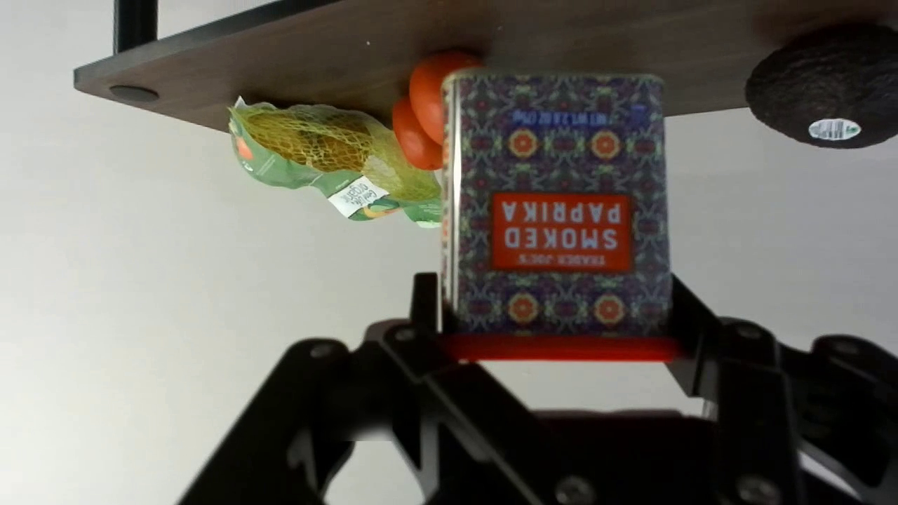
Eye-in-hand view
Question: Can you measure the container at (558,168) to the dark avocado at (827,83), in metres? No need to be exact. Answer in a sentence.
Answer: A string stretched from the container at (558,168) to the dark avocado at (827,83) would measure 0.24 m.

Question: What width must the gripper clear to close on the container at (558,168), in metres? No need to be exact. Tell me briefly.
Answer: The true width of the container at (558,168) is 0.06 m.

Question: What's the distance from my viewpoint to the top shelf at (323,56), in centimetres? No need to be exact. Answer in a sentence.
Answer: Relative to the camera, the top shelf at (323,56) sits at a depth of 34 cm.

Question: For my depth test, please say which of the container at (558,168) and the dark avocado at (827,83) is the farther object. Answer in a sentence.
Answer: Between the container at (558,168) and the dark avocado at (827,83), the object deeper in the scene is the dark avocado.

